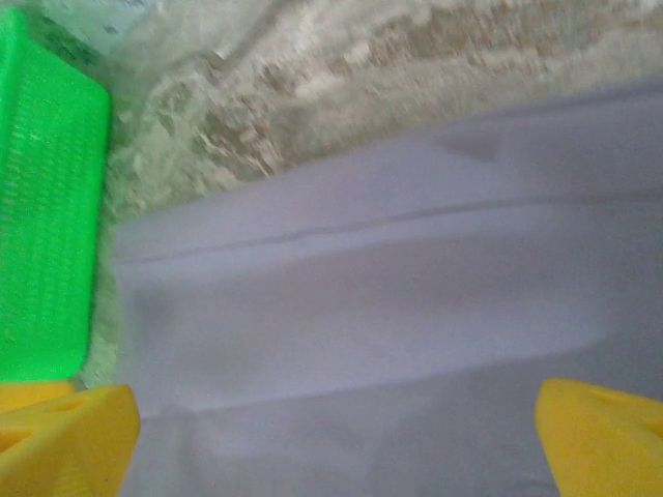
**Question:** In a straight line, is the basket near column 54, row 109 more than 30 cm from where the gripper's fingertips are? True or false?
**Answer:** true

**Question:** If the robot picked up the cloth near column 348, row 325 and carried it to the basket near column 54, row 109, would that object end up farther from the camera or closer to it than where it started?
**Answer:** farther

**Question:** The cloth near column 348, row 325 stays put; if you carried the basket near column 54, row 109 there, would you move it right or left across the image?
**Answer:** right

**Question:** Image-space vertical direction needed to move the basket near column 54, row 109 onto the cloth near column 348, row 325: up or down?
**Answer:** down

